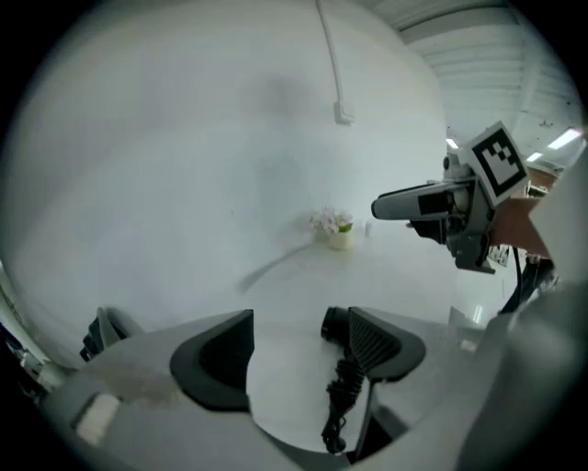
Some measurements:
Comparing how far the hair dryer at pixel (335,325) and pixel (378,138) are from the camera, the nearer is the hair dryer at pixel (335,325).
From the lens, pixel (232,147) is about 38.6 cm away.
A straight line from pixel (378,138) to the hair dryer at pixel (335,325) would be 86.4 cm long.
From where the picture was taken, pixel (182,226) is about 40.5 cm away.
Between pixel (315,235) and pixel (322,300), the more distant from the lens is pixel (315,235).
